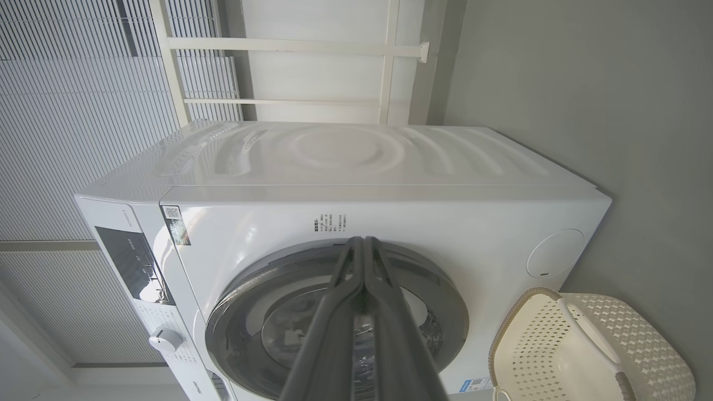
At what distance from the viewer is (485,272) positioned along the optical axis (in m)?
0.487

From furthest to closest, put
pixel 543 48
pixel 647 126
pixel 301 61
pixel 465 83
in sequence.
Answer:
pixel 301 61 → pixel 465 83 → pixel 543 48 → pixel 647 126

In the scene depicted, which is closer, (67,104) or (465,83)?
(465,83)

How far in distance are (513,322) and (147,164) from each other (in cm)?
75.1

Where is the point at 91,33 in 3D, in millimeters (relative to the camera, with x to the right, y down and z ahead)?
(-1164, -837, 1133)

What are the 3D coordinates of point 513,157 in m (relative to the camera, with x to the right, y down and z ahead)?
(0.350, -0.144, 0.598)

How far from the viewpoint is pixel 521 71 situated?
69.3cm

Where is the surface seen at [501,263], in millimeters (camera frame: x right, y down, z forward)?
(260, 73, 481)

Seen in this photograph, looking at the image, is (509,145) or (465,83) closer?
(509,145)

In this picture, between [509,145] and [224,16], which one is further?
[224,16]

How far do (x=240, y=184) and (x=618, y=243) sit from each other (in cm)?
64.8

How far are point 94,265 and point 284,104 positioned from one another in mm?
1672

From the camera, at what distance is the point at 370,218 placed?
41.7 cm

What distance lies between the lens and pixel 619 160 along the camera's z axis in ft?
1.471

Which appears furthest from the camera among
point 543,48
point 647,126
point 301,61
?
point 301,61

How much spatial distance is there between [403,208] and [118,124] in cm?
162.1

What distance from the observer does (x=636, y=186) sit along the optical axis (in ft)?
1.379

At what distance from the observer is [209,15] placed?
1.088m

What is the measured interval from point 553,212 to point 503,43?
0.597 meters

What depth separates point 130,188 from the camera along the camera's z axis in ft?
1.368

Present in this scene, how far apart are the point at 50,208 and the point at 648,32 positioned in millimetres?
2449

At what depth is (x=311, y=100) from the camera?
1.228 metres

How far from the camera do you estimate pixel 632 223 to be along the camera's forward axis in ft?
1.403
